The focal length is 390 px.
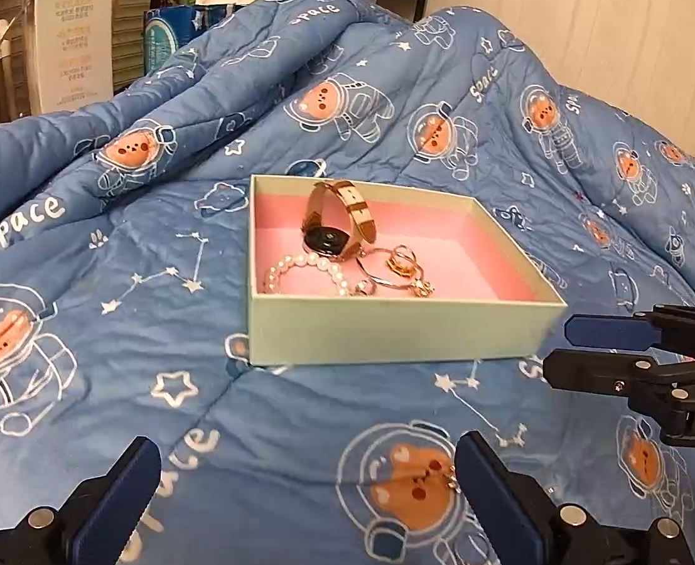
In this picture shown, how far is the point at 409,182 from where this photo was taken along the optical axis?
428 mm

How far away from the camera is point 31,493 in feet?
0.333

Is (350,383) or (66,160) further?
(66,160)

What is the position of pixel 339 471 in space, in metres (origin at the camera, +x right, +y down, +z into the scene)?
(-0.002, 0.084, 0.157)

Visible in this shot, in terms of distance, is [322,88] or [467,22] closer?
[322,88]

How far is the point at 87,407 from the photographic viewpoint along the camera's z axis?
5.63 inches

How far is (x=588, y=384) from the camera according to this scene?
0.140 metres

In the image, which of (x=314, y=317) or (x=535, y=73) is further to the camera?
(x=535, y=73)

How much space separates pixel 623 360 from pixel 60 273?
0.312 meters

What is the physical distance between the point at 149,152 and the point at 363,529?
0.319 m

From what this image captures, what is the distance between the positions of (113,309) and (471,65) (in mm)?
474

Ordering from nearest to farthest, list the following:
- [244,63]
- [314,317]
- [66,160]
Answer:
[314,317] < [66,160] < [244,63]

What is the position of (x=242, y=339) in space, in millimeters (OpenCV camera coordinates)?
(-59, 32, 210)

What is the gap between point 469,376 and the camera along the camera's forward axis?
225 millimetres

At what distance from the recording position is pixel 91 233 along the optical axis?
0.242 meters

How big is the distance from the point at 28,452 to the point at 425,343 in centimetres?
21.6

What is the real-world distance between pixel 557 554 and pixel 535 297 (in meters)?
0.223

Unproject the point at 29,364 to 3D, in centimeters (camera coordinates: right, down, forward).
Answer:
(-16.4, 3.8, 14.6)

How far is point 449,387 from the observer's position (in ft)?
0.707

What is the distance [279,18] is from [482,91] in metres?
0.279

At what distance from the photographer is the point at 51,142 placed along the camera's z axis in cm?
22.1

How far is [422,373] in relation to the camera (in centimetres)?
21.9

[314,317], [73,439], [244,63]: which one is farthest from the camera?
[244,63]
